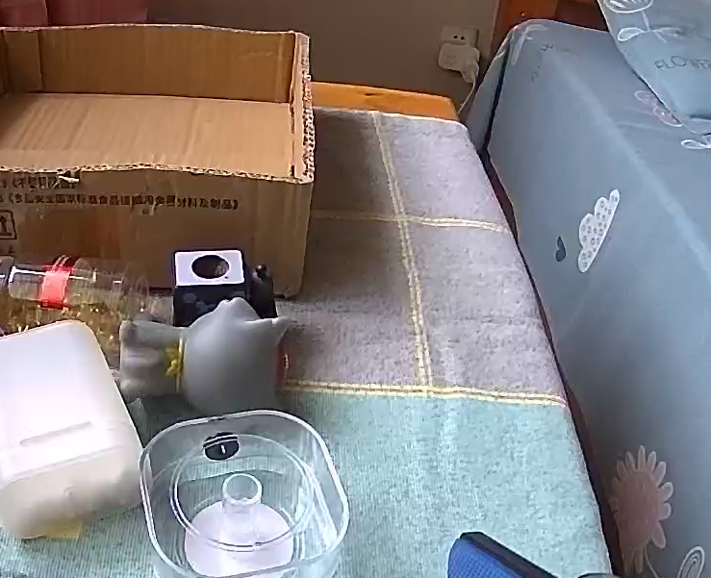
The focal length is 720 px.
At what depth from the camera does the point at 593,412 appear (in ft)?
3.041

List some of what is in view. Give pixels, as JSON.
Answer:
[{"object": "empty box", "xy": [90, 159]}]

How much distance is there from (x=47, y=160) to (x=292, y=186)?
0.210 metres

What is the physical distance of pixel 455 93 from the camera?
161.6cm

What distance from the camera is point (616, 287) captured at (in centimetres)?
91.0

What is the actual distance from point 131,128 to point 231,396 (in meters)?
0.284

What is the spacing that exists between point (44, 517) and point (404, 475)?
0.159 m

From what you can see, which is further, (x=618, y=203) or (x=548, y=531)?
(x=618, y=203)

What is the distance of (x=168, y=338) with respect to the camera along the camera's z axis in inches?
12.05

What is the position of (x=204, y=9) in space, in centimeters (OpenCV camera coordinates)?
(-30.0, -60.5, 142.9)

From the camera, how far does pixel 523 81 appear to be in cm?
126.9

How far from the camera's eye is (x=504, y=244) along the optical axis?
1.560 feet

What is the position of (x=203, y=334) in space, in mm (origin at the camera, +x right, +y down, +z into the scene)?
(-66, 19, 306)

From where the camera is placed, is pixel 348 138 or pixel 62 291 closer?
pixel 62 291

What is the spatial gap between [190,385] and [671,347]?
2.105ft

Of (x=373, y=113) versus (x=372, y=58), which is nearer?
(x=373, y=113)

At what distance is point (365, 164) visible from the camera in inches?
20.85

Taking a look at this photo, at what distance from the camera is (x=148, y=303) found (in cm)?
37.7
